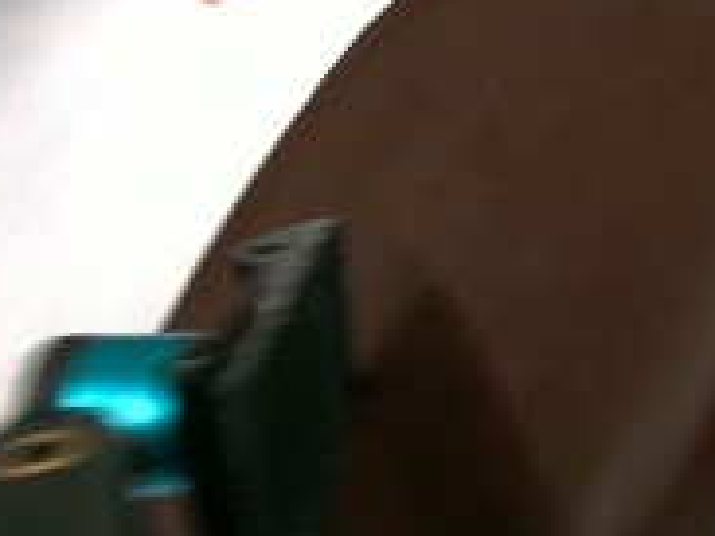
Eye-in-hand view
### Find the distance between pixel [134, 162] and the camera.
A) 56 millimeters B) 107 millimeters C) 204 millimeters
C) 204 millimeters

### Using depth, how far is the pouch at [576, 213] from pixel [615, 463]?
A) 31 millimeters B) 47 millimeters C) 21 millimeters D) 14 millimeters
A) 31 millimeters

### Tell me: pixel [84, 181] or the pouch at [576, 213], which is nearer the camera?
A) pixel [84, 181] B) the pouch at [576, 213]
B) the pouch at [576, 213]

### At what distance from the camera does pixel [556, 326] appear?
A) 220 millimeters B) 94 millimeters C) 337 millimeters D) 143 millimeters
B) 94 millimeters

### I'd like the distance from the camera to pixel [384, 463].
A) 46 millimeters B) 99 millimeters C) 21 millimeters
B) 99 millimeters

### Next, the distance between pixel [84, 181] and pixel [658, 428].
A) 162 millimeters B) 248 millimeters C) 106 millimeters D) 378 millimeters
A) 162 millimeters

